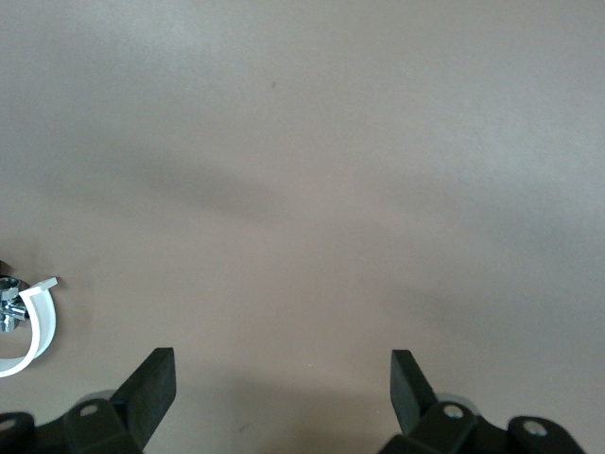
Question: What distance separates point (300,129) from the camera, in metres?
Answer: 0.323 m.

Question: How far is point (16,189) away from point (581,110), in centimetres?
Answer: 52.3 cm.

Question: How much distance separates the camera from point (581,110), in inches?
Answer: 11.9 in.

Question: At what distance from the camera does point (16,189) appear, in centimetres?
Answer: 36.0 cm.

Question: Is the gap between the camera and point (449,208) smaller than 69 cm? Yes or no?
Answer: Yes.

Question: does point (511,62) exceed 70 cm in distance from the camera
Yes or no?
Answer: No.

